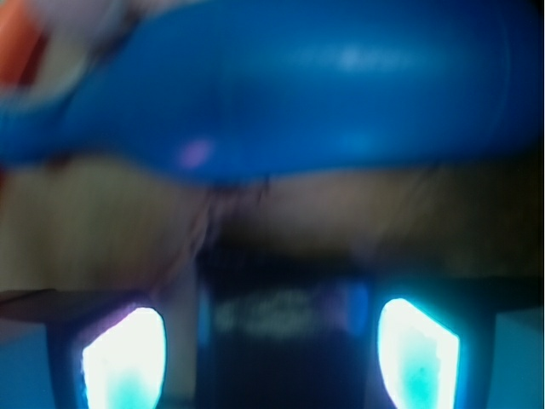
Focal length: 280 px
blue toy (x, y) = [281, 85]
lens-to-point at [472, 249] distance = 0.081m
the point at [308, 197] vs the point at [294, 62] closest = the point at [294, 62]
